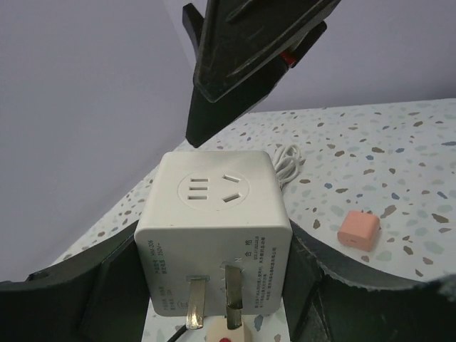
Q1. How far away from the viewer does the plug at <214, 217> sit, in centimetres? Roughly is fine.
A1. 10 centimetres

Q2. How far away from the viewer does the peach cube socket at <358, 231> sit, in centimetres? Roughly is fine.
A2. 36 centimetres

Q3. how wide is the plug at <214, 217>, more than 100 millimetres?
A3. no

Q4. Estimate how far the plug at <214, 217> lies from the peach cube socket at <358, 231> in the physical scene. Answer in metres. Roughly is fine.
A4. 0.31 metres

